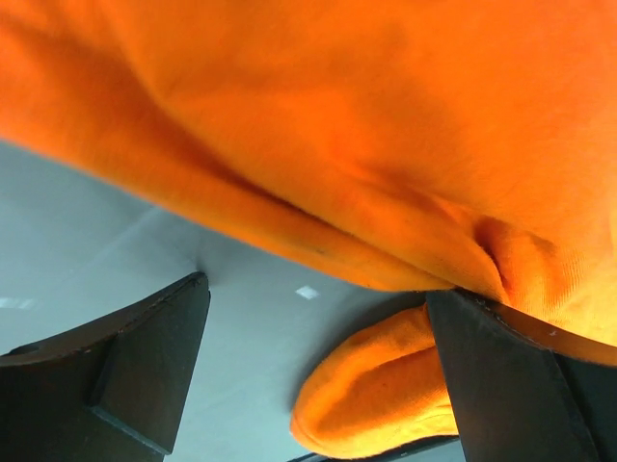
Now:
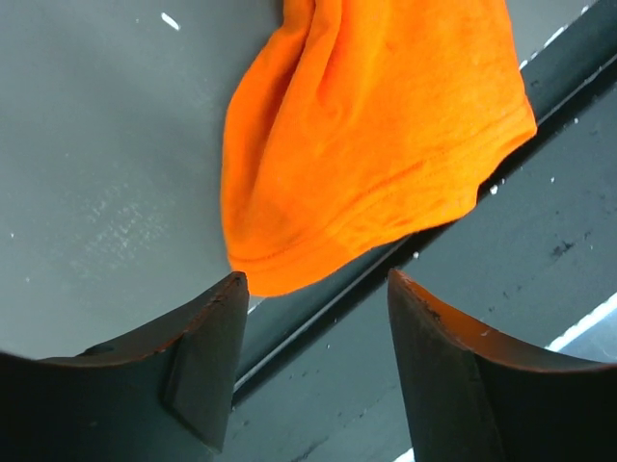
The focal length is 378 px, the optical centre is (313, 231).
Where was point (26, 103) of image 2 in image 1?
hidden
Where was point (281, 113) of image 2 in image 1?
[396, 397]
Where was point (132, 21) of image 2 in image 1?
[268, 293]
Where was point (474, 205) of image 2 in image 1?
hidden
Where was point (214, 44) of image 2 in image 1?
[341, 309]
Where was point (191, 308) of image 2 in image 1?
on the gripper
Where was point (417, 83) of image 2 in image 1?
hidden
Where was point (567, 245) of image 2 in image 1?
out of view
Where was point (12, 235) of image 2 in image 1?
hidden
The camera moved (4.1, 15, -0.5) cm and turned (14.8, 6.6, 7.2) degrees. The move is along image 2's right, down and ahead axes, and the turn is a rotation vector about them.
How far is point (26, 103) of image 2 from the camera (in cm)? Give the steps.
Match in image 1: hidden, so can't triangulate
Estimated depth ≈ 15.2 cm
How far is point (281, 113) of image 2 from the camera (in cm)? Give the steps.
Match in image 1: (396, 397)
Lens distortion: small
Without the rotation = (396, 397) rotated by (-14.8, -6.6, -7.2) degrees = (390, 514)
Disparity in y = 514 - 113 = 401 px
Pixels from centre = 514 - 231 = 283 px
Depth = (focal length * move down - pixels from centre * move ahead) / disparity = (378 * 15 - 283 * (-0.5)) / 401 = (5670 - (-141.5)) / 401 = 5811.5 / 401 = 14.5 cm
